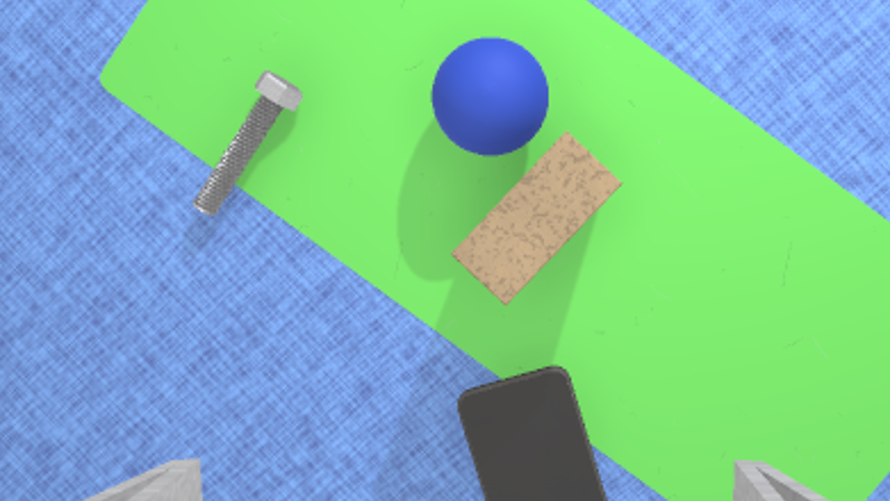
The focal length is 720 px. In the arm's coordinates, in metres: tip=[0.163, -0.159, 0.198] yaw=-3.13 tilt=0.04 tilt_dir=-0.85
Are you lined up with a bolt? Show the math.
Bolt: at (246, 140)
Where the gripper would land: (526, 252)
Gap right in the image: about -0.169 m
Gap up in the image: about 0.060 m
Image right, in the arm's axes = (cos(yaw), sin(yaw)) = (cos(-3.13), sin(-3.13)) = (-1.000, -0.012)
Image up, in the arm's axes = (-sin(yaw), cos(yaw)) = (0.012, -1.000)
Move = gap right * image right + gap up * image up = -0.169 * (-1.000, -0.012) + 0.060 * (0.012, -1.000) = (0.170, -0.058) m
Target = tip + move = (0.163, -0.159) + (0.170, -0.058) = (0.333, -0.217) m
Distance to move = sqrt(0.170^2 + (-0.058)^2) = 0.180 m
Lined up (within 0.02 m)? 0.180 >= 0.02, so no
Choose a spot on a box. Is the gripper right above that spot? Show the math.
Box: at (536, 217)
Where the gripper would land: (526, 252)
Gap right in the image: about 0.005 m
Gap up in the image: about 0.018 m
Image right, in the arm's axes = (cos(yaw), sin(yaw)) = (cos(-3.13), sin(-3.13)) = (-1.000, -0.012)
Image up, in the arm's axes = (-sin(yaw), cos(yaw)) = (0.012, -1.000)
Move = gap right * image right + gap up * image up = 0.005 * (-1.000, -0.012) + 0.018 * (0.012, -1.000) = (-0.005, -0.018) m
Target = tip + move = (0.163, -0.159) + (-0.005, -0.018) = (0.158, -0.177) m
Distance to move = sqrt((-0.005)^2 + (-0.018)^2) = 0.019 m
Lined up (within 0.02 m)? 0.019 < 0.02, so yes
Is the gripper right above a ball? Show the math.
Ball: at (490, 96)
Where the gripper would land: (526, 252)
Gap right in the image: about -0.018 m
Gap up in the image: about 0.079 m
Image right, in the arm's axes = (cos(yaw), sin(yaw)) = (cos(-3.13), sin(-3.13)) = (-1.000, -0.012)
Image up, in the arm's axes = (-sin(yaw), cos(yaw)) = (0.012, -1.000)
Move = gap right * image right + gap up * image up = -0.018 * (-1.000, -0.012) + 0.079 * (0.012, -1.000) = (0.019, -0.079) m
Target = tip + move = (0.163, -0.159) + (0.019, -0.079) = (0.182, -0.238) m
Distance to move = sqrt(0.019^2 + (-0.079)^2) = 0.081 m
Lined up (within 0.02 m)? 0.081 >= 0.02, so no
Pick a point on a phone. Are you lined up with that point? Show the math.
Phone: at (542, 490)
Where the gripper would land: (526, 252)
Gap right in the image: about 0.006 m
Gap up in the image: about -0.161 m
Image right, in the arm's axes = (cos(yaw), sin(yaw)) = (cos(-3.13), sin(-3.13)) = (-1.000, -0.012)
Image up, in the arm's axes = (-sin(yaw), cos(yaw)) = (0.012, -1.000)
Move = gap right * image right + gap up * image up = 0.006 * (-1.000, -0.012) + (-0.161) * (0.012, -1.000) = (-0.008, 0.161) m
Target = tip + move = (0.163, -0.159) + (-0.008, 0.161) = (0.155, 0.002) m
Distance to move = sqrt((-0.008)^2 + 0.161^2) = 0.161 m
Lined up (within 0.02 m)? 0.161 >= 0.02, so no
